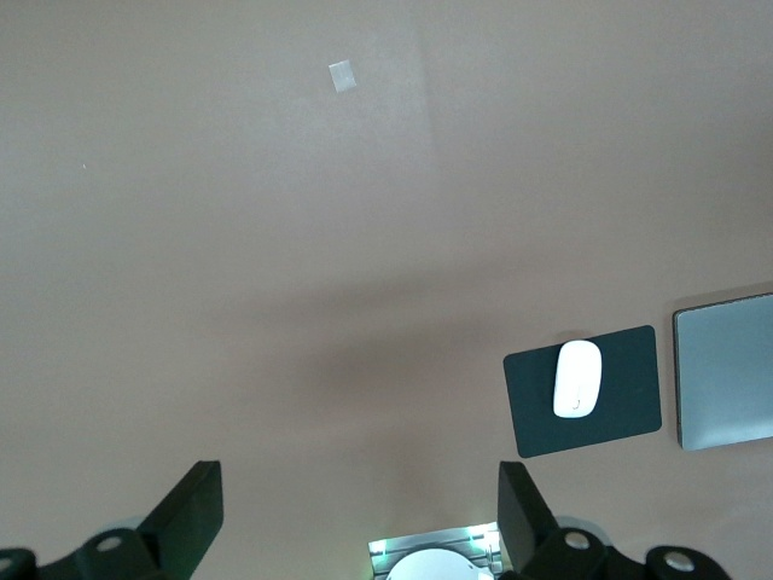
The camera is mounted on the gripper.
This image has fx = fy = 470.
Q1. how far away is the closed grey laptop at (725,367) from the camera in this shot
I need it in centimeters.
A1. Maybe 63.0 cm.

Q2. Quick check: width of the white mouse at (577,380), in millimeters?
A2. It measures about 60 mm.

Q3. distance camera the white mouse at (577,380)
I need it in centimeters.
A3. Depth: 61.8 cm.

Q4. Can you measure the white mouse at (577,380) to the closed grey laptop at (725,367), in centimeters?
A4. They're about 20.7 cm apart.

